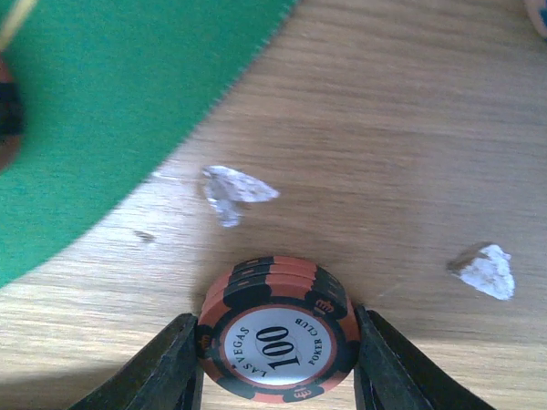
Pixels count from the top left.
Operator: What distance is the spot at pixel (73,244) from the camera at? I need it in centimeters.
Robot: 9.0 centimeters.
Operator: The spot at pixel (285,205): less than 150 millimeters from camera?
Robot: Yes.
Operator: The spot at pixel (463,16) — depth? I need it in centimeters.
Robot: 6.5 centimeters.
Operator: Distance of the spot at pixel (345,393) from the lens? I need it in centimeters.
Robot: 10.9 centimeters.
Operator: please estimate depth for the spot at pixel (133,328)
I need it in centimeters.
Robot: 10.1 centimeters.
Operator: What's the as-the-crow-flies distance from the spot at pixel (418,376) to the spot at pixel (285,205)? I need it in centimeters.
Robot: 4.3 centimeters.
